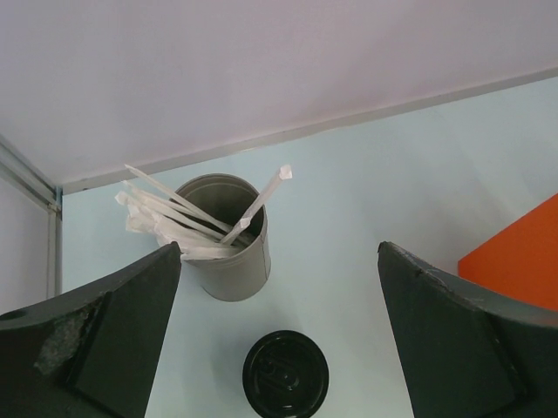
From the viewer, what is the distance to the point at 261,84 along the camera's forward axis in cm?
51.2

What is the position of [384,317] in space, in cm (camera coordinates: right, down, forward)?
(13.6, 14.1, 45.1)

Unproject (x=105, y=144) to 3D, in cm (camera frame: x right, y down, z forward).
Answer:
(-27.2, -10.4, 52.2)

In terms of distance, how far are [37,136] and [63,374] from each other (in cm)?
52.1

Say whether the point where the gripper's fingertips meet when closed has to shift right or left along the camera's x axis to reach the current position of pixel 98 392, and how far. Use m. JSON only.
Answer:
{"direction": "left", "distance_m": 0.043}

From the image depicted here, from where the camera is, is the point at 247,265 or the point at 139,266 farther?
the point at 247,265

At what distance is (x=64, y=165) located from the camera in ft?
1.758

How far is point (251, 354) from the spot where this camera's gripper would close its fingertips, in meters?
0.250

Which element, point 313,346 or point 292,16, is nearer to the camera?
point 313,346

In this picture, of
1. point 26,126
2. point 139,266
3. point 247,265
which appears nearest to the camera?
point 139,266

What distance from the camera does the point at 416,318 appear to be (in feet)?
0.352

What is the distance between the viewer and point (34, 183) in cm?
51.9

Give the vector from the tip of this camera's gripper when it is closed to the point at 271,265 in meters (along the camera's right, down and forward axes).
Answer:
(-0.013, 0.059, 0.339)

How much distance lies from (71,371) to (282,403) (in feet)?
1.048

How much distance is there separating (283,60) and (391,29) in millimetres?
165

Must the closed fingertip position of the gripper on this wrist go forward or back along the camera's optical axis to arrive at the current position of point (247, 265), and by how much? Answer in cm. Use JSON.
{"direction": "forward", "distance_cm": 21.3}

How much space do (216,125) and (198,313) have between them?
296mm

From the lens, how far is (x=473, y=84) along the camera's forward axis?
26.00 inches

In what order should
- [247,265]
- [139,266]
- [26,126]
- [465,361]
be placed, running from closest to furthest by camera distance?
[465,361], [139,266], [247,265], [26,126]

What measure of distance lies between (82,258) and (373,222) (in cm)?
43.6

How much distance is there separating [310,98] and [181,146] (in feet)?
0.761

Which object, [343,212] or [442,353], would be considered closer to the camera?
[442,353]

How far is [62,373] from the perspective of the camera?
7.0 centimetres

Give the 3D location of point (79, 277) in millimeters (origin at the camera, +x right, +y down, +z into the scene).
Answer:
(-288, 94, 481)

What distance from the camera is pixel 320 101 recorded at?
22.88 inches

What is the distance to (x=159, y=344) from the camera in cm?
12.4

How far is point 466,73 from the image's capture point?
2.060 ft
